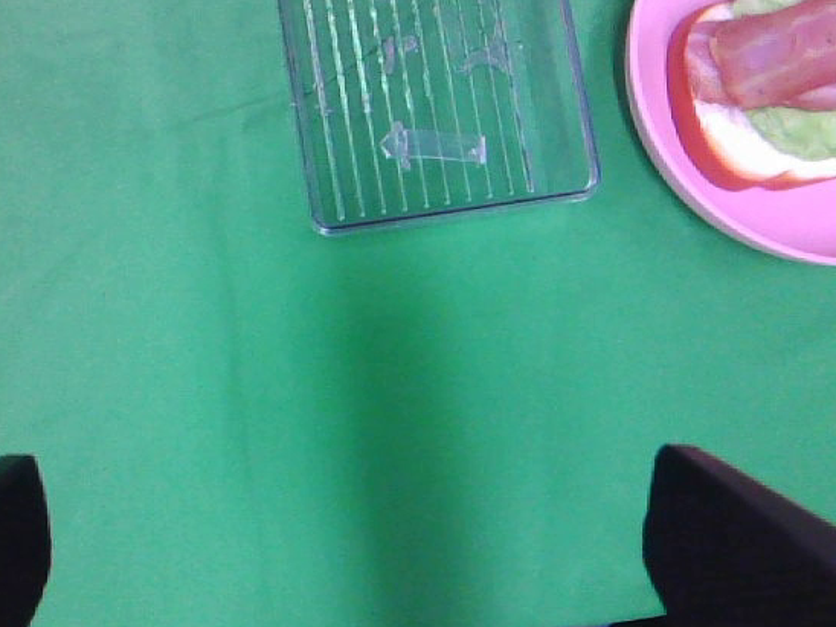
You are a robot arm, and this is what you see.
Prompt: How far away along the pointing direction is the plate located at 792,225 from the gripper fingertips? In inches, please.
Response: 10.6 in

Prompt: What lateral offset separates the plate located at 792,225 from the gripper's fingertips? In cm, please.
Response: 23.0 cm to the right

